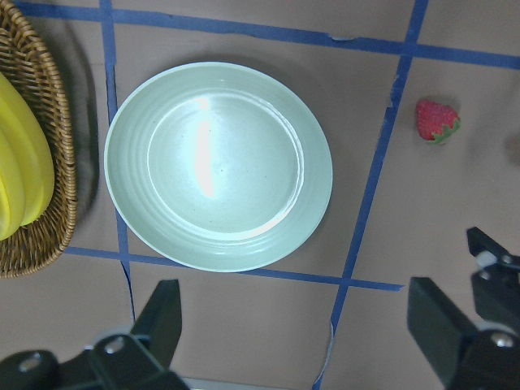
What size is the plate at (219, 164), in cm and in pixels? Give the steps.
Actual size ≈ 19.1 cm
Edge pixels: (105, 166), (331, 166)
Apparent size = 331 − 105 = 226 px
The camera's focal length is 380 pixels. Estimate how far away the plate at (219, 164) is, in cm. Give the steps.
Depth = focal length × actual size / apparent size = 380 × 19.1 / 226 = 32.1 cm
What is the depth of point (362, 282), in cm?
40.3
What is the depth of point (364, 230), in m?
0.372
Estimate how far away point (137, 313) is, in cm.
43.7
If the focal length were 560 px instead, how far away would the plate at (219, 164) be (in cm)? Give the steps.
Depth = focal length × actual size / apparent size = 560 × 19.1 / 226 = 47.3 cm
